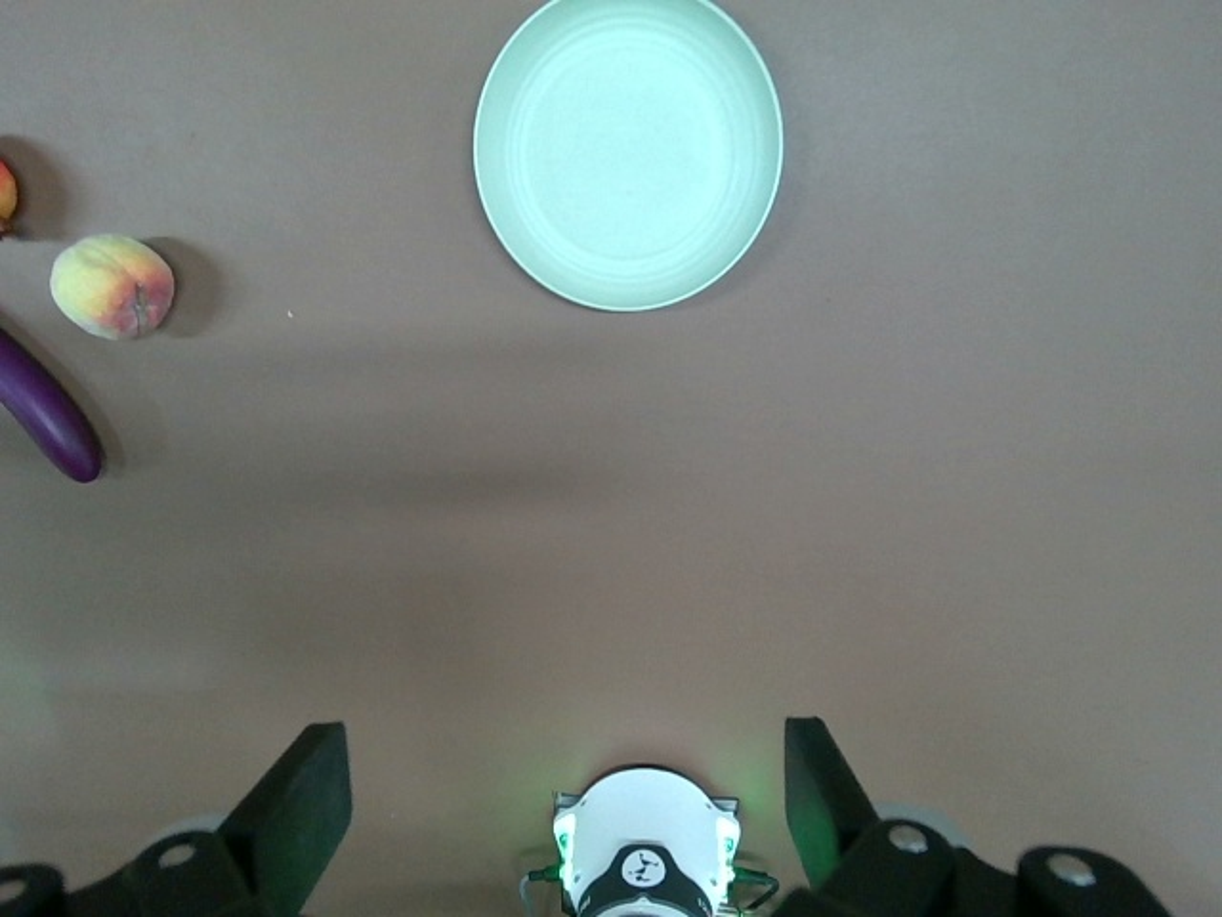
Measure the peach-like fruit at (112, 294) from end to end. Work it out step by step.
Real size ≈ 7.8 cm
Edges: (112, 235), (112, 339)
Apparent size = 339 - 235 = 104 px
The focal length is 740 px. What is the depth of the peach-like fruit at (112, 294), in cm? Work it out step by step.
Depth = focal length × real size / apparent size = 740 × 7.8 / 104 = 55.5 cm
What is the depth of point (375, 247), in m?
0.588
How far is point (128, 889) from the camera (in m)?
0.098
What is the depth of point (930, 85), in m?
0.533
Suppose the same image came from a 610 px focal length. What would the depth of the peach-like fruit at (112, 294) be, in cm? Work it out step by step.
Depth = focal length × real size / apparent size = 610 × 7.8 / 104 = 45.8 cm
